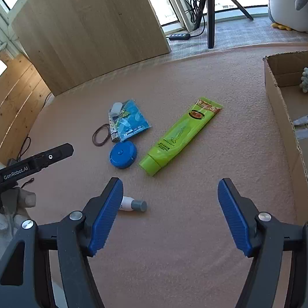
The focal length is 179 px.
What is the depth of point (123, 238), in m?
0.217
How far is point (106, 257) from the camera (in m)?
0.206
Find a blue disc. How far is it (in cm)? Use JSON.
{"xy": [122, 155], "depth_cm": 28.6}
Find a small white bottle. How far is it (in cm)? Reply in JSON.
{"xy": [134, 204], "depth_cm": 22.5}
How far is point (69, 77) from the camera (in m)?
0.567
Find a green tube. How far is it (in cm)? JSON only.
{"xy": [179, 135], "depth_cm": 26.3}
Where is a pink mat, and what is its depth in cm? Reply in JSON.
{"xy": [197, 265], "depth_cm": 16.4}
